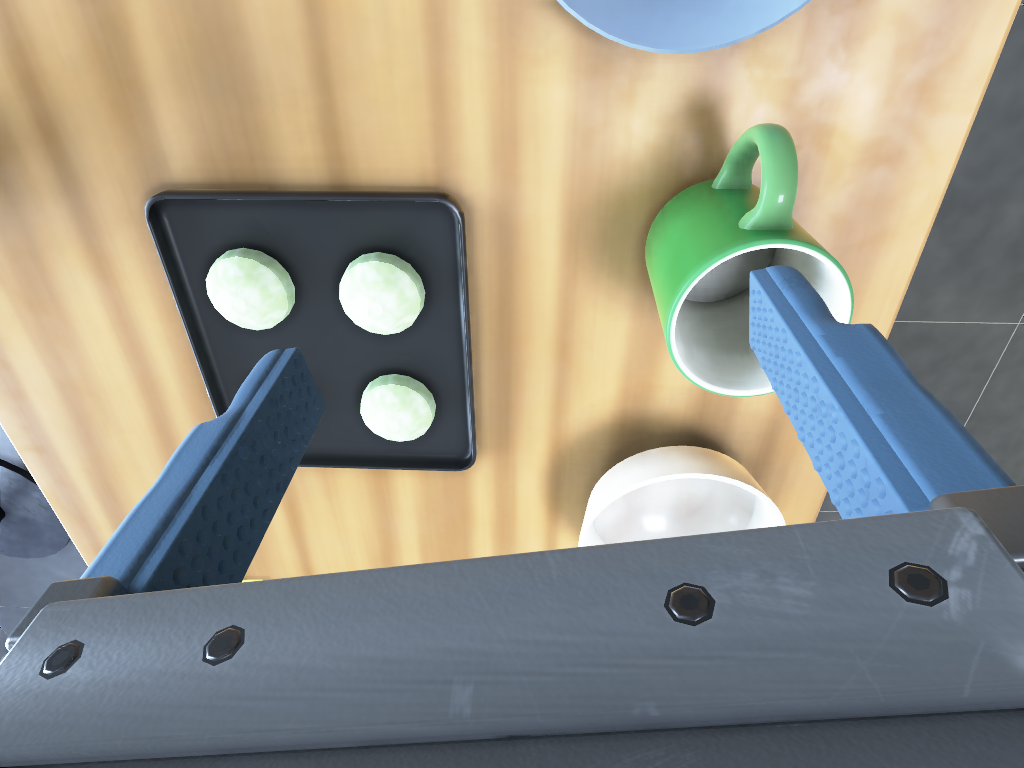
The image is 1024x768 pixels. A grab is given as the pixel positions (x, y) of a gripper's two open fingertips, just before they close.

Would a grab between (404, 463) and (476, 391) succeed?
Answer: No

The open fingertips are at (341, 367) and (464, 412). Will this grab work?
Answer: Yes

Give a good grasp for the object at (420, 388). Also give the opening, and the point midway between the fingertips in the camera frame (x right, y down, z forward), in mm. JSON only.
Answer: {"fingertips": [[351, 379], [450, 412]], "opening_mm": 70, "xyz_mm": [-74, 8, 413]}

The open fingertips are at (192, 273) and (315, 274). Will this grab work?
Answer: Yes

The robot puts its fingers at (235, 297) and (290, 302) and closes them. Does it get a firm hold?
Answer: No

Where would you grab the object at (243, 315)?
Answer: [[209, 239], [307, 318]]

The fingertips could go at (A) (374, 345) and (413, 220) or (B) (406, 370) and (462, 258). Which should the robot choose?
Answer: A

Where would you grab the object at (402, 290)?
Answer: [[332, 256], [438, 311]]

